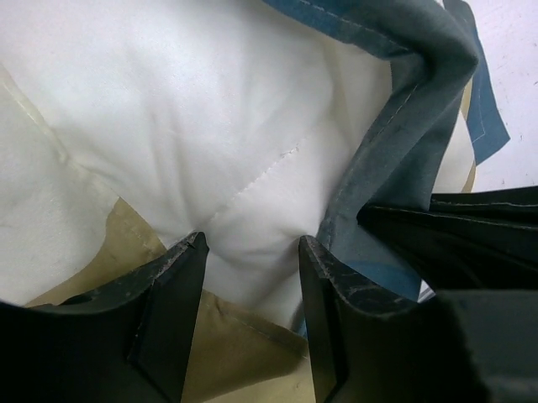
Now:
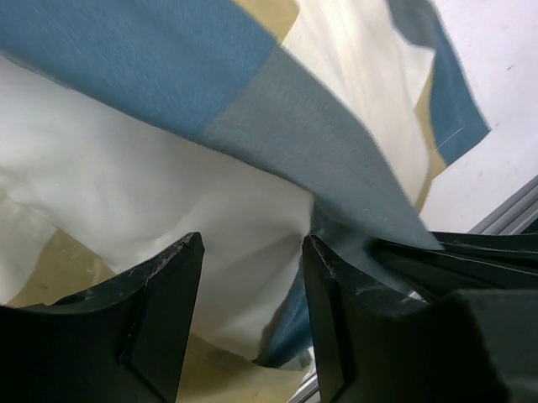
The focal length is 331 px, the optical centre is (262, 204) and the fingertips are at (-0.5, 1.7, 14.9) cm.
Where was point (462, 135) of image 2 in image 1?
[484, 141]
